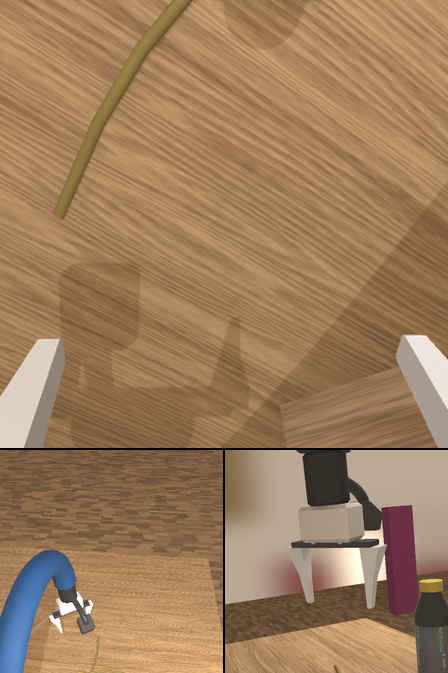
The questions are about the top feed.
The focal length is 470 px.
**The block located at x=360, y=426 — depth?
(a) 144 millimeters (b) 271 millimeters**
b

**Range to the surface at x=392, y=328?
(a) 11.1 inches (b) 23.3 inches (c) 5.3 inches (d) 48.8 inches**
a

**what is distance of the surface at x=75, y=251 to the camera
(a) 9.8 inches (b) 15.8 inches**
a

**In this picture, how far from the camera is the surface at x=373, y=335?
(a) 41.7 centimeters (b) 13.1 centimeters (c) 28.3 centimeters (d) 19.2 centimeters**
c

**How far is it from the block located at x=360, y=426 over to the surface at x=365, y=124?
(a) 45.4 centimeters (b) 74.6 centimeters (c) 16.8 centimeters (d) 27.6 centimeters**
c

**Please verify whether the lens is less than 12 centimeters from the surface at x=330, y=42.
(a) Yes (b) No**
b

